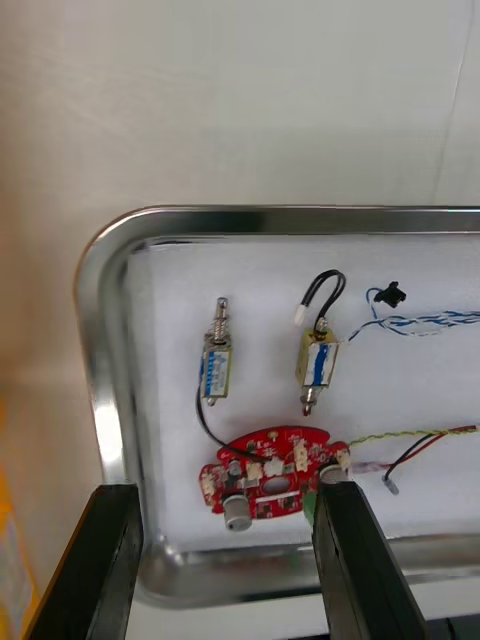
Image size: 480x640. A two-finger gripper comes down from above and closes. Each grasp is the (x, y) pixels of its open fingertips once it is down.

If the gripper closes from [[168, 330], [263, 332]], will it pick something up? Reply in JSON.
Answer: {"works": true}

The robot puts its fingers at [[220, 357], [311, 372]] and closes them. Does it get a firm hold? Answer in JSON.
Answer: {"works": false, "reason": "finger_hits_object"}

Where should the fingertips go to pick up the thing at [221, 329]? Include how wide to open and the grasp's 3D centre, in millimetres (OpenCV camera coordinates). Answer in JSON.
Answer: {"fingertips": [[179, 341], [250, 344]], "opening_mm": 36, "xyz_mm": [-8, 17, 203]}

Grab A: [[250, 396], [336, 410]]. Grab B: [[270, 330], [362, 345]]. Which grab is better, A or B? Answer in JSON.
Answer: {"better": "B", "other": "slips"}

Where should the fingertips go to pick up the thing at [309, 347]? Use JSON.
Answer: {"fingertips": [[276, 367], [345, 367]]}

